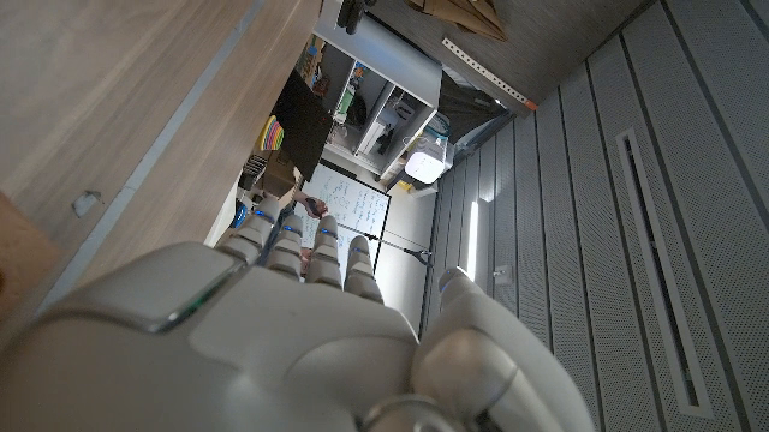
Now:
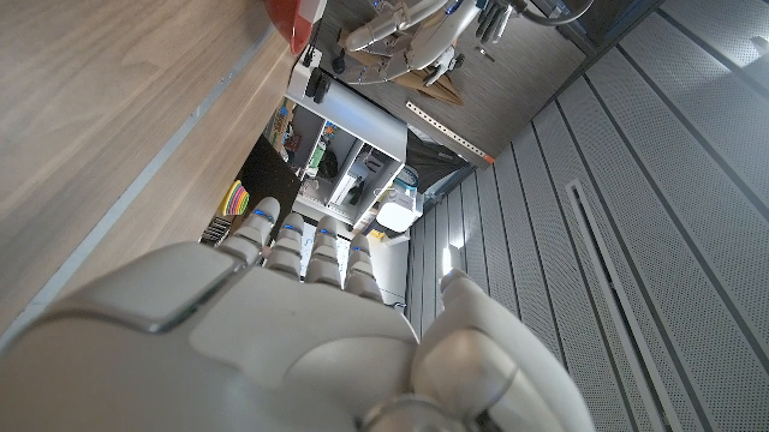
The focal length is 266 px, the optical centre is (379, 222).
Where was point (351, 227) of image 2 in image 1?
[378, 177]
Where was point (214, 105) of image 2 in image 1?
[253, 23]
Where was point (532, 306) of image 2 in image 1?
[561, 265]
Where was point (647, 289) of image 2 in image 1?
[693, 250]
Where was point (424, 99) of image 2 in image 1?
[463, 34]
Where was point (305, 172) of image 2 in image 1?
[334, 118]
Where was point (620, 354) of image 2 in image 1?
[650, 313]
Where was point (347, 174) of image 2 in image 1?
[376, 121]
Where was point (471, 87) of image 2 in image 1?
[519, 18]
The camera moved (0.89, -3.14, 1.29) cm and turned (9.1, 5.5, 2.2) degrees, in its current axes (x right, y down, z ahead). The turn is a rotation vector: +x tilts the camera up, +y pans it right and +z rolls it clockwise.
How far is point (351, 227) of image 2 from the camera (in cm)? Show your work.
Same point in image 1: (378, 177)
Lens distortion: small
With the camera's turn undone = (378, 177) rotated by (-9.1, -5.5, -2.2) degrees = (352, 220)
Shift in y = 220 - 227 = -7 px, too small to triangulate
Depth: about 272.2 cm
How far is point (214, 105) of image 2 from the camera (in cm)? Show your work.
Same point in image 1: (253, 23)
Lens distortion: small, but non-square pixels can throw off triangulation
Depth: about 31.7 cm
